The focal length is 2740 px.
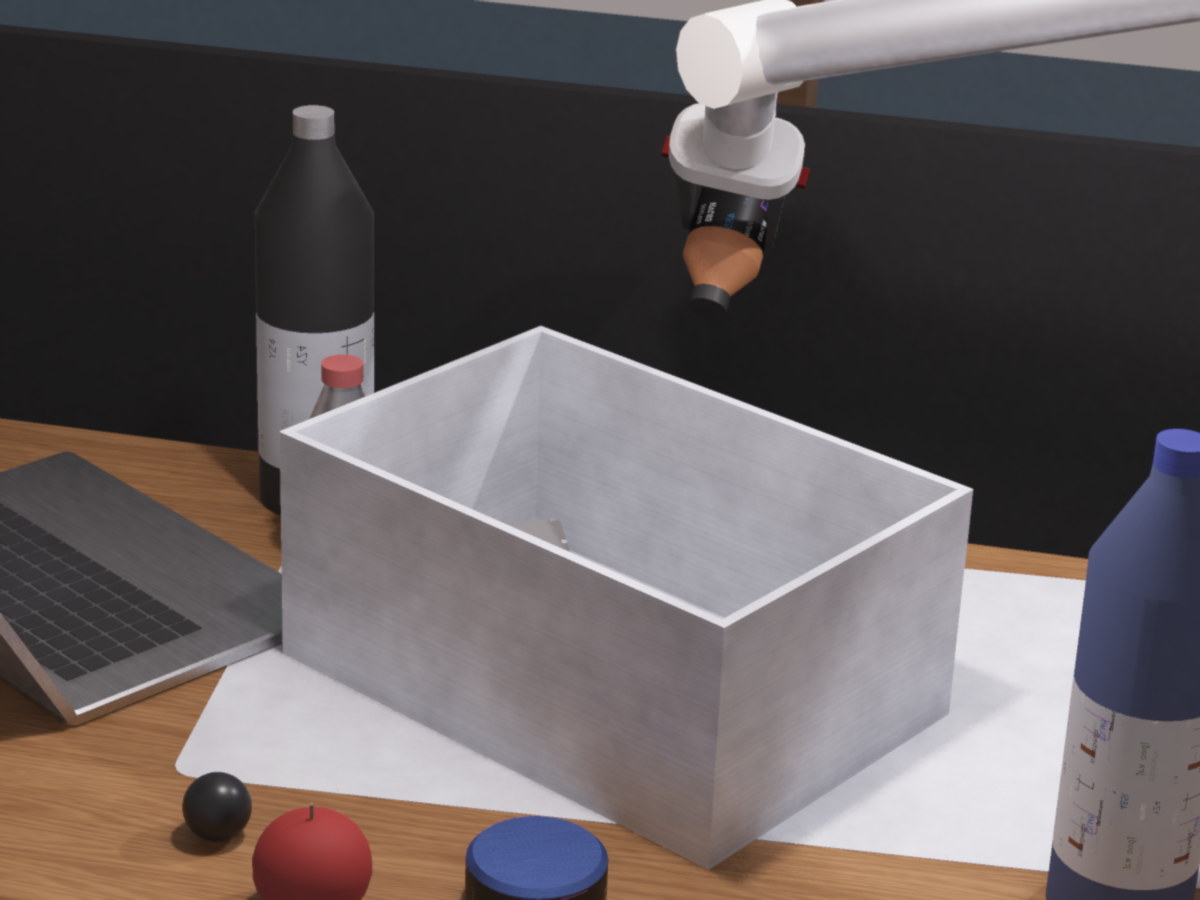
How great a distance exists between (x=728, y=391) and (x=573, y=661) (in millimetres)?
666

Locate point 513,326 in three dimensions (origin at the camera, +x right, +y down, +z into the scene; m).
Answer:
(-0.074, -0.106, 2.349)

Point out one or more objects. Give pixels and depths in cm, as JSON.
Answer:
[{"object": "ball", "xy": [217, 806], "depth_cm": 166.4}]

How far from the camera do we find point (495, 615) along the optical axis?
1739 mm

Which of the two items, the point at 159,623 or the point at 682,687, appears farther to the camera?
the point at 159,623

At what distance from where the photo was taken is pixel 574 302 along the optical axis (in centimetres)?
232.8

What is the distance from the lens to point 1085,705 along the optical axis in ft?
5.191

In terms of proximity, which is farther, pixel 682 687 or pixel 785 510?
pixel 785 510

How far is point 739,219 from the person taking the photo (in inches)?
83.25

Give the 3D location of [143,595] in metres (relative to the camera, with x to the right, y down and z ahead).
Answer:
(-0.324, 0.103, 1.941)

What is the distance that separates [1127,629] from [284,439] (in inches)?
23.30

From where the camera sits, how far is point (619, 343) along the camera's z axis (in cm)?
233.5

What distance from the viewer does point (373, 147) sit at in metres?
2.308

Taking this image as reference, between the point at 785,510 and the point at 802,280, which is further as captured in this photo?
the point at 802,280

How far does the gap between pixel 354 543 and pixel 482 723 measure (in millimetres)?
148

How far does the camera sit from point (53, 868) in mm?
1656

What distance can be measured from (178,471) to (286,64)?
374mm

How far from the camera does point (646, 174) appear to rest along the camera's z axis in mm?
2266
